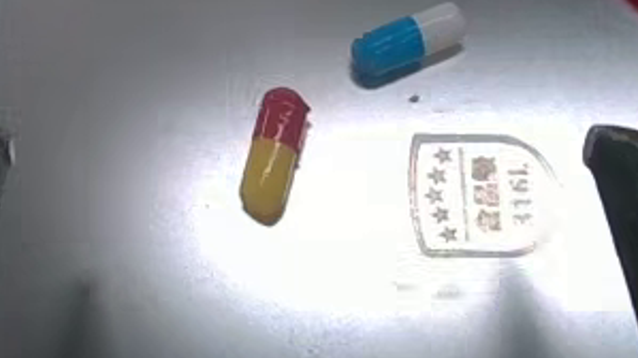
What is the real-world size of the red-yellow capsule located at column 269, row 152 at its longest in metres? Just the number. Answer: 0.022
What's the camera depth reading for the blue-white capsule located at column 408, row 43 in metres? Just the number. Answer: 0.134
